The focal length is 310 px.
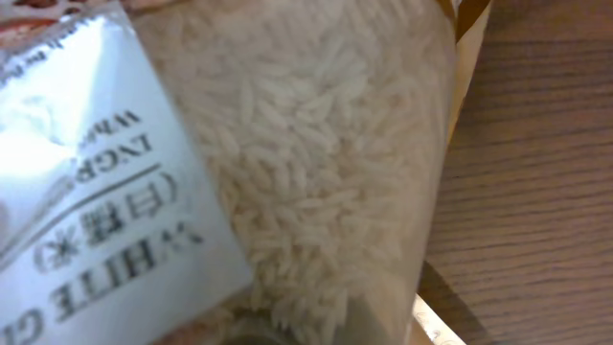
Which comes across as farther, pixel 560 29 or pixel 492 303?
pixel 492 303

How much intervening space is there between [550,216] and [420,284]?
2.08 inches

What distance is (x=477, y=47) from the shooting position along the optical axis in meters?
0.093

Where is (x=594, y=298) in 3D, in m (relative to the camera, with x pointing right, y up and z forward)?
(0.116, -0.051, 0.123)

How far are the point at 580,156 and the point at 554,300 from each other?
59mm

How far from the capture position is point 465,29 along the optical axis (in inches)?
3.57

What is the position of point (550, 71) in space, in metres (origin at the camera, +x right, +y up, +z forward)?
(0.077, 0.031, 0.096)

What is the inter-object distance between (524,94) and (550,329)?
0.325 ft

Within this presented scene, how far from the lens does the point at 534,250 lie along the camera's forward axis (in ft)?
0.379

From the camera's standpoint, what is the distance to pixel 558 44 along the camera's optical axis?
94 mm

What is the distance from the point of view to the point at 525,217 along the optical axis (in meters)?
0.111

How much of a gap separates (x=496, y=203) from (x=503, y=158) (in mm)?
16

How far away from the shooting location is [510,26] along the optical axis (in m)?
0.092

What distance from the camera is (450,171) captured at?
0.104 metres

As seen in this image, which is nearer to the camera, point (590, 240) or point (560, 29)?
point (560, 29)

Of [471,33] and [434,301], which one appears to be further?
[434,301]

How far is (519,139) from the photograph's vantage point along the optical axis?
0.102m
